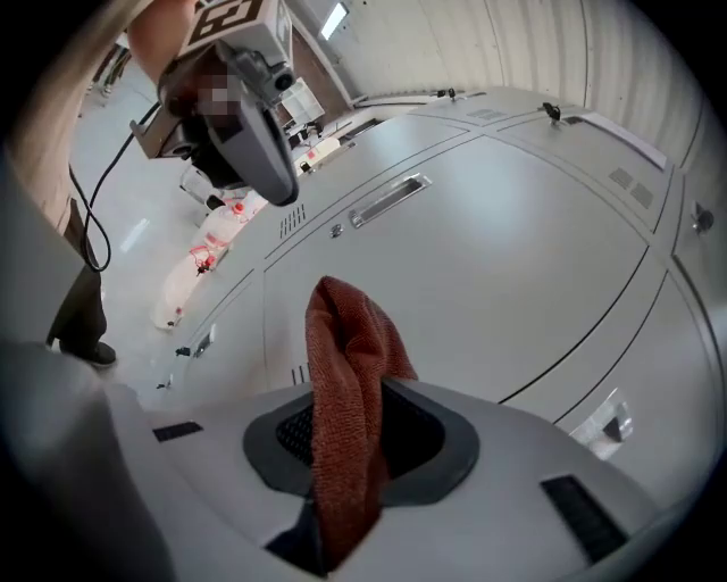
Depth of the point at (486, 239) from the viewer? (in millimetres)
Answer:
Depth: 122 millimetres.
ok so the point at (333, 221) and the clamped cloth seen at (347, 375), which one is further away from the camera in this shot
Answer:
The point at (333, 221) is more distant.
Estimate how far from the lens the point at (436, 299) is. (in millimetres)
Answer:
That's 123 millimetres.
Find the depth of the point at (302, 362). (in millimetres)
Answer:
It's 152 millimetres away.
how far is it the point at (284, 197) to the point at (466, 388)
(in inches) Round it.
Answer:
Approximately 7 inches.
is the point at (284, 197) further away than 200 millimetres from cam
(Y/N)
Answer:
N
